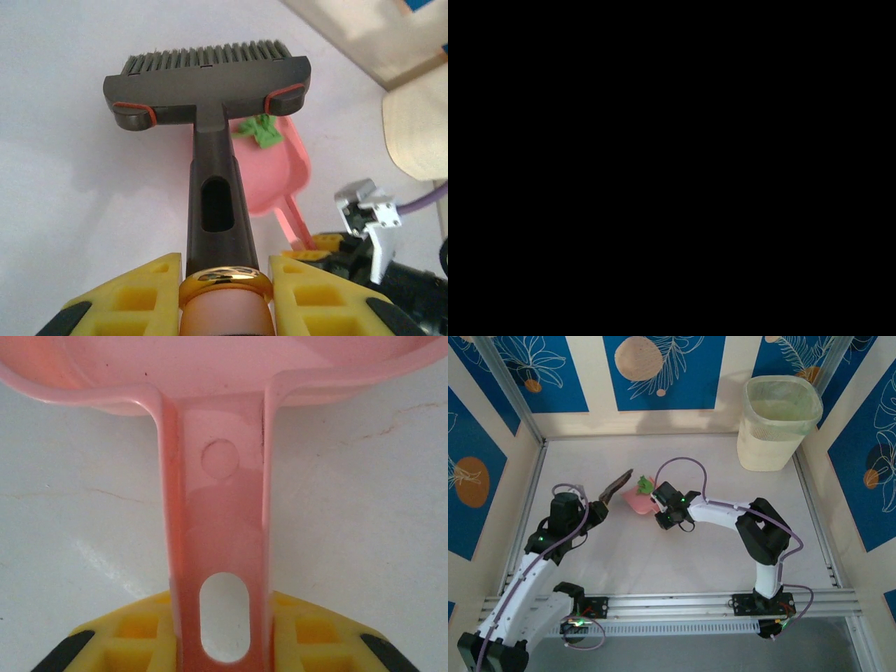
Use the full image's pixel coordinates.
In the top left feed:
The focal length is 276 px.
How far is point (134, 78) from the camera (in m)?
0.184
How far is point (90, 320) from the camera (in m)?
0.062
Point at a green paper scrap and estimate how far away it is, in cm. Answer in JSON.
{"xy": [262, 130], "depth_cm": 31.3}
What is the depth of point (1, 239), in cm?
20.5
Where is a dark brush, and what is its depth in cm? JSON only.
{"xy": [207, 83], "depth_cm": 17.6}
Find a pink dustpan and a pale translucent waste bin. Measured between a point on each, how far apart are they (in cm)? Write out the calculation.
Pink dustpan: at (276, 171), depth ≈ 33.3 cm
Pale translucent waste bin: at (417, 129), depth ≈ 55.8 cm
Difference across the image ≈ 34.2 cm
Depth difference = 55.8 - 33.3 = 22.5 cm
Straight-line distance = √(difference across the image² + depth difference²) = √(34.2² + 22.5²) = 40.9 cm
